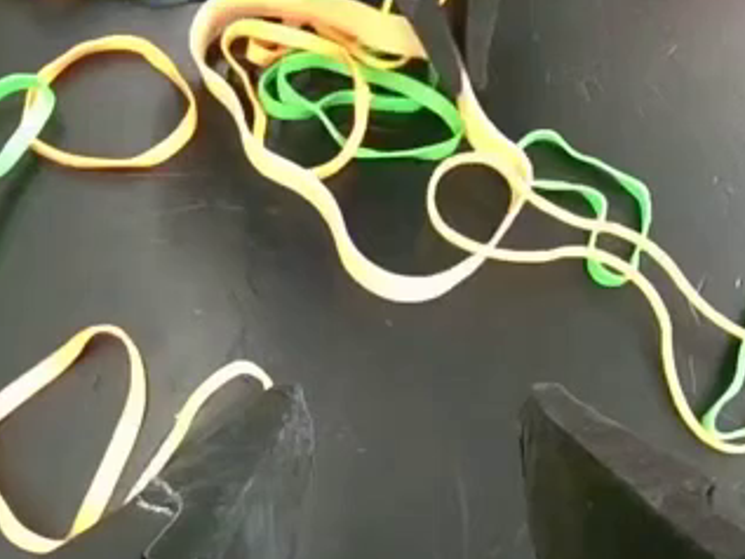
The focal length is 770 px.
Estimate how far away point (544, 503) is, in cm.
9.4
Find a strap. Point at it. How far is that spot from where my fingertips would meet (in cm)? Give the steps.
Where the fingertips would meet: pixel (427, 422), depth ≈ 10.9 cm
Strap: pixel (36, 379), depth ≈ 23.3 cm
Forward = object depth - fingertip depth = 23.3 - 10.9 = 12.4 cm
Right of the fingertips ≈ -10.7 cm
Down from the fingertips ≈ 0.8 cm
Total distance = sqrt(forward^2 + right^2 + down^2) = sqrt(12.4^2 + (-10.7)^2 + 0.8^2) = 16.4 cm
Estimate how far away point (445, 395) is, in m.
0.24
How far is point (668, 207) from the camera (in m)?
0.28
